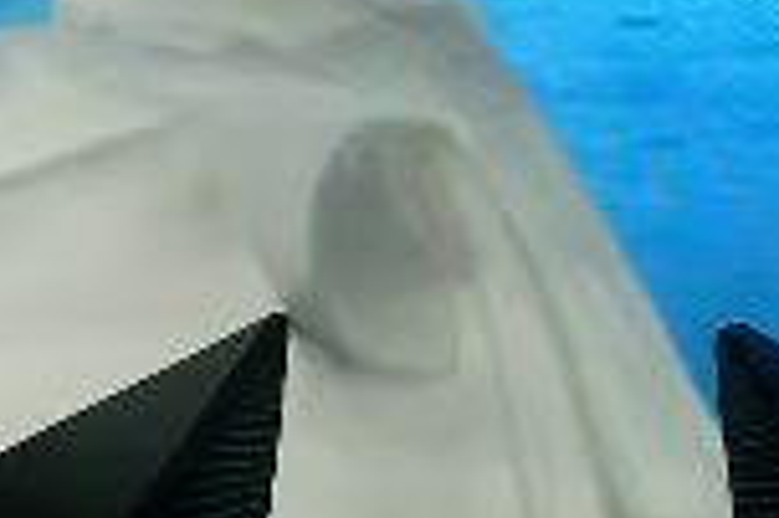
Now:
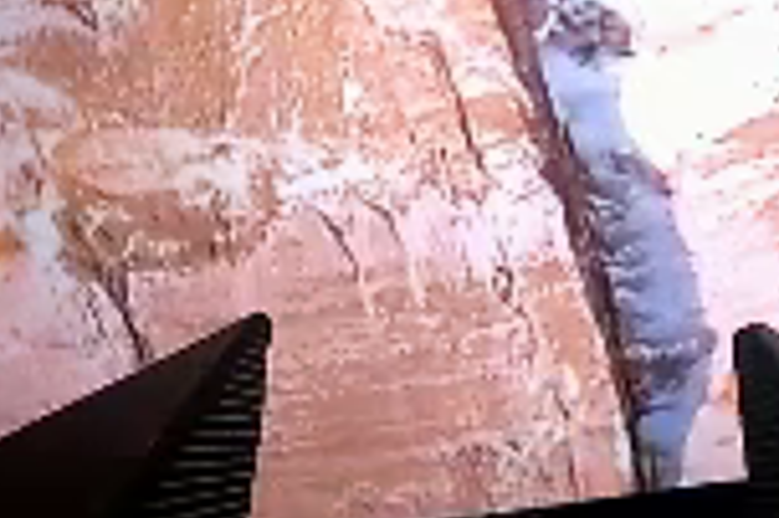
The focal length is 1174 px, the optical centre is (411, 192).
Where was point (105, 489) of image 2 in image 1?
on the gripper
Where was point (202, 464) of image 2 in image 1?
on the gripper
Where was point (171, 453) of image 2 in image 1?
on the gripper
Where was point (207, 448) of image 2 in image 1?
on the gripper
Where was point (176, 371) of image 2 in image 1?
on the gripper
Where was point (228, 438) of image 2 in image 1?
on the gripper
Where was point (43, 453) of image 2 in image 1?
on the gripper
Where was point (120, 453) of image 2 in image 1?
on the gripper
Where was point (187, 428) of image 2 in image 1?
on the gripper
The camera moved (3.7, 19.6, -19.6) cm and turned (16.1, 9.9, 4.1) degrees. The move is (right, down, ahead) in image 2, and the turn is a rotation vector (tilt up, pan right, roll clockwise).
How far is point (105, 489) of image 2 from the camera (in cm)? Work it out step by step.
Match in image 1: it moves with the camera, so can't triangulate
Depth ≈ 12.5 cm
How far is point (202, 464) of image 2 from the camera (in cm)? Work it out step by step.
Match in image 1: it moves with the camera, so can't triangulate
Depth ≈ 14.3 cm
